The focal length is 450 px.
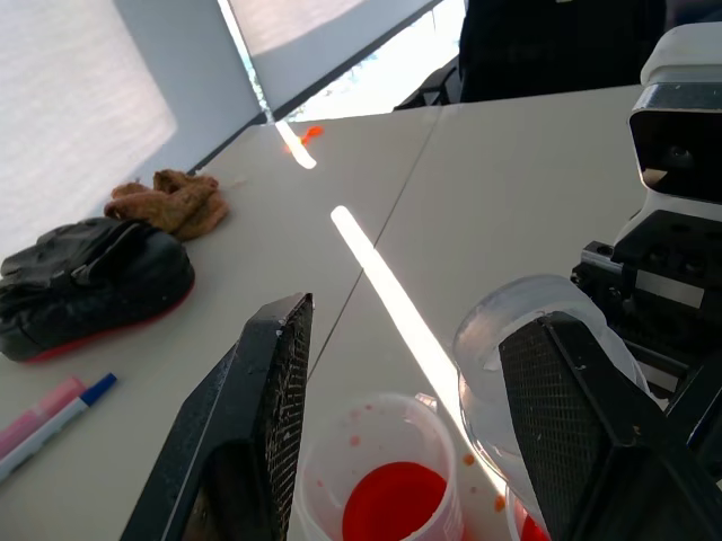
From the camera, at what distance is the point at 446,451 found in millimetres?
219

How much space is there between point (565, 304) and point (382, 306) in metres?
0.32

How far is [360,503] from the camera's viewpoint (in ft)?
0.83

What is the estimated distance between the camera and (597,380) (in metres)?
0.07

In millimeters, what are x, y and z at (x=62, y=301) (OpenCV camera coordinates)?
(-299, 29, 444)

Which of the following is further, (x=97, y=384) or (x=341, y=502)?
(x=97, y=384)

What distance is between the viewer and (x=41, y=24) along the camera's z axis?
27.07 inches

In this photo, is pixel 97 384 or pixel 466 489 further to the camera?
pixel 97 384

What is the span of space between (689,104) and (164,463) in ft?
0.49

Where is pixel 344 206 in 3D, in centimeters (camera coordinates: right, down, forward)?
(-2.0, -8.3, 56.2)

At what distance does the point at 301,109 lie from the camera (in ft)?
4.12

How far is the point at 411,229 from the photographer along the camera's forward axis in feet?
1.61

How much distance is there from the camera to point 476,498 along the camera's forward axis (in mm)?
263

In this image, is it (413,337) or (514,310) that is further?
(413,337)

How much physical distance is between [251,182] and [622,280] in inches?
23.97

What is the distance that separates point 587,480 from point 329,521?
20.1cm

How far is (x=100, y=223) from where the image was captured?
52.3 centimetres

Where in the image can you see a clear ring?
(480, 337)
